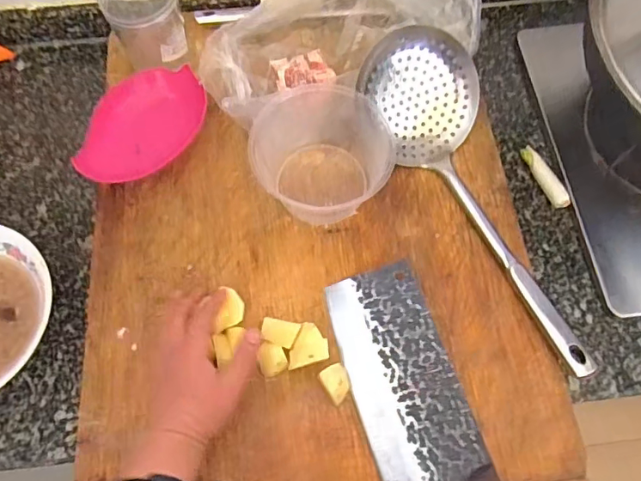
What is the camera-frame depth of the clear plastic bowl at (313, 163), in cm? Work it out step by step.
Edge pixels: (247, 154), (396, 154)
Actual size across the line of sight: about 15.6 cm
Apparent size = 396 - 247 = 149 px
Focal length: about 510 px
Distance = focal length * actual size / apparent size = 510 * 15.6 / 149 = 53.4 cm
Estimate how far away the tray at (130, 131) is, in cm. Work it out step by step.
Edge pixels: (74, 169), (202, 86)
Actual size across the line of sight: about 16.8 cm
Apparent size = sqrt((202 - 74)^2 + (169 - 86)^2) = 153 px
Distance = focal length * actual size / apparent size = 510 * 16.8 / 153 = 56.0 cm
